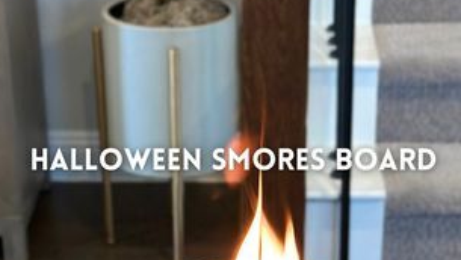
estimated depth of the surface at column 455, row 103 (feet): 11.0
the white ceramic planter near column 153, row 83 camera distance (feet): 11.0
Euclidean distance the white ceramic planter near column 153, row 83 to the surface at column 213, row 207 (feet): 1.4
